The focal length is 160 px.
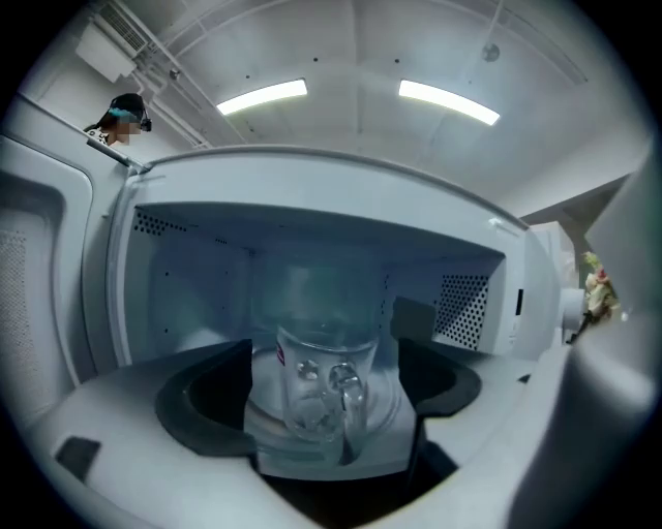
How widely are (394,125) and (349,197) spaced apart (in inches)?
147.13

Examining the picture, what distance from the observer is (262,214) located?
0.085 metres

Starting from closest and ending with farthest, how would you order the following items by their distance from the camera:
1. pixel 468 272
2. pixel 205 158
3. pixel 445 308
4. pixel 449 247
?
pixel 205 158, pixel 449 247, pixel 468 272, pixel 445 308

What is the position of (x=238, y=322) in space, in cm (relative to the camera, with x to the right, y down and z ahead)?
(-18.0, 11.4, 26.8)

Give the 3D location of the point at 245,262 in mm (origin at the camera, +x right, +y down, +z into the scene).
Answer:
(-170, -3, 289)

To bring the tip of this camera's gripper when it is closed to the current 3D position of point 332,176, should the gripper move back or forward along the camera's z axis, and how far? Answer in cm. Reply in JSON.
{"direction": "back", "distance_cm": 3.7}

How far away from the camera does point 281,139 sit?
3046mm

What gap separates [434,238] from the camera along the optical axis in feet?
0.281

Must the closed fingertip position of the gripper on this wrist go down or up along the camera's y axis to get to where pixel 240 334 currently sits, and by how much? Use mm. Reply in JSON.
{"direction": "down", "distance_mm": 82}

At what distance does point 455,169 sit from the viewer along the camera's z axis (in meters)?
3.026

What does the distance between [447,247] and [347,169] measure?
9.2 cm

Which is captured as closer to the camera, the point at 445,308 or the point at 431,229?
the point at 431,229

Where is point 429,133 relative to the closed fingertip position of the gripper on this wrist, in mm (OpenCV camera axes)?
(1987, -2701, 2178)

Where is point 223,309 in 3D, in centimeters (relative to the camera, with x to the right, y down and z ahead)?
(-18.6, 7.9, 23.6)

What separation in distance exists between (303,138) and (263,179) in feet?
13.628

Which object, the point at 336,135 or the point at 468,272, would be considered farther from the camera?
the point at 336,135

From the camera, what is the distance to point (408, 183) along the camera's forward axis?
0.075m

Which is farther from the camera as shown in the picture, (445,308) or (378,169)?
(445,308)

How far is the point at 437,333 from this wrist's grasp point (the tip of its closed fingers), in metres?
0.123

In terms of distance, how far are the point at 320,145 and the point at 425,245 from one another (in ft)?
13.876

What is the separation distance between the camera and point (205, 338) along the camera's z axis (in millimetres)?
183

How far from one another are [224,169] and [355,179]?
0.238ft

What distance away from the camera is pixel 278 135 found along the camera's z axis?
2902 millimetres

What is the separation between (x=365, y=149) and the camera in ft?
10.466

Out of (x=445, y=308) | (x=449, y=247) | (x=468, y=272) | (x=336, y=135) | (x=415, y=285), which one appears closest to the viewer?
(x=449, y=247)

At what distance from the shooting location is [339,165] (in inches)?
2.87

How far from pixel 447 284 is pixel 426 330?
2.51 inches
